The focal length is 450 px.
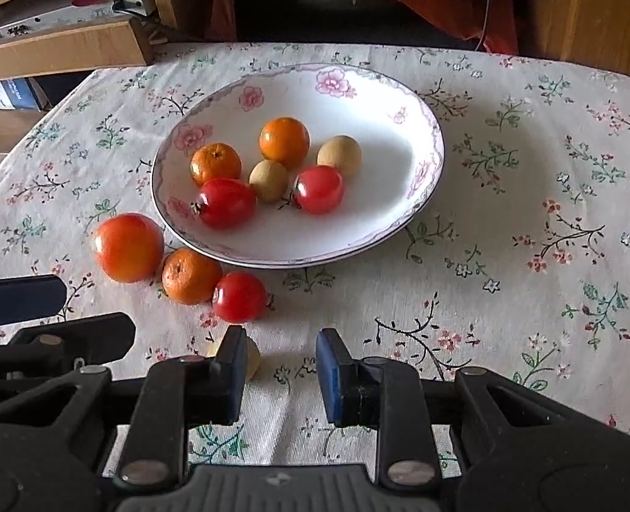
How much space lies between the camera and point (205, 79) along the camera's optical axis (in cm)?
38.8

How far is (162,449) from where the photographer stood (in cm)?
6.3

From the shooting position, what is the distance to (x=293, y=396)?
213 millimetres

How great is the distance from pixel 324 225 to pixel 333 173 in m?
0.03

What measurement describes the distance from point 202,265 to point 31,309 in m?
0.09

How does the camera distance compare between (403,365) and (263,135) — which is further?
(263,135)

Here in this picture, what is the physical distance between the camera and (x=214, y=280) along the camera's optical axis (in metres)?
0.23

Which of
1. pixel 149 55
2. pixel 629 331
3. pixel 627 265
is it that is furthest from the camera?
pixel 149 55

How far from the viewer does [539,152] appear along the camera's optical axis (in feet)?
0.91

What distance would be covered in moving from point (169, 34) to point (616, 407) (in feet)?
1.67

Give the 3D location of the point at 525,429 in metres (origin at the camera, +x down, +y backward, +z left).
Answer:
(0.029, -0.066, -0.036)

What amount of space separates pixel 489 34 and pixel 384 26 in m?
0.12

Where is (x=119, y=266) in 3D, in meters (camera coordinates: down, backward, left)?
(0.006, -0.238, 0.109)

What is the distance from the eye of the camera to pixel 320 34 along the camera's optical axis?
440 millimetres

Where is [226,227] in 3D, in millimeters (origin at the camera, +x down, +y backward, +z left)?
(-16, -261, 52)

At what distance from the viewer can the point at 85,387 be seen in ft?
0.26

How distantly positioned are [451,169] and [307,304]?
0.13 m

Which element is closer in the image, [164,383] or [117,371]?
[164,383]

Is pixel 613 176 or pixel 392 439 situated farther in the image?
pixel 613 176

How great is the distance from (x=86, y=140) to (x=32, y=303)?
0.787 feet

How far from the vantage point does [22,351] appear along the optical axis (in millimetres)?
99

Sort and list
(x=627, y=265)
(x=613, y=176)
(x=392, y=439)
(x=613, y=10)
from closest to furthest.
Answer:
1. (x=392, y=439)
2. (x=627, y=265)
3. (x=613, y=176)
4. (x=613, y=10)

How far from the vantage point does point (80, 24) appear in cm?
40.1
